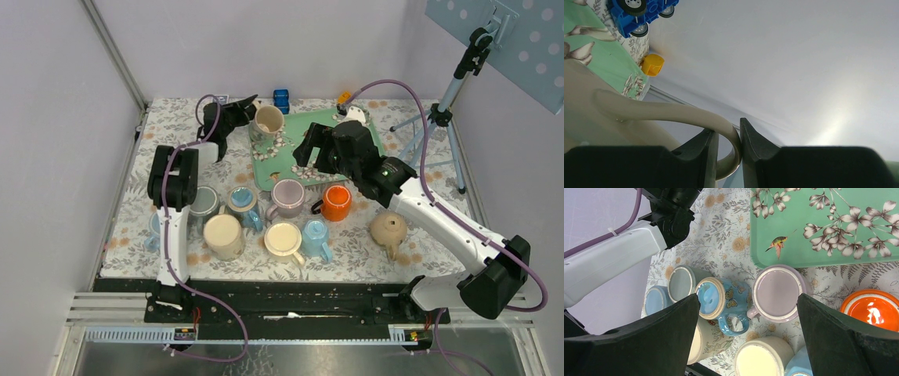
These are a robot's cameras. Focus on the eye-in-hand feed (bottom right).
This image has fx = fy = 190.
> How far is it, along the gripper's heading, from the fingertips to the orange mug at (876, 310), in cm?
4.2 cm.
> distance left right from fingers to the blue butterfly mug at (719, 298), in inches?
Left: 2.1 in.
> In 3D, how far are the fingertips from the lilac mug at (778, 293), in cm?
18.6 cm.
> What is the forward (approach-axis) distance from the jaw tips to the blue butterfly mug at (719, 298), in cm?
10.9 cm.
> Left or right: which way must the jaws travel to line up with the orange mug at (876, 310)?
Right.
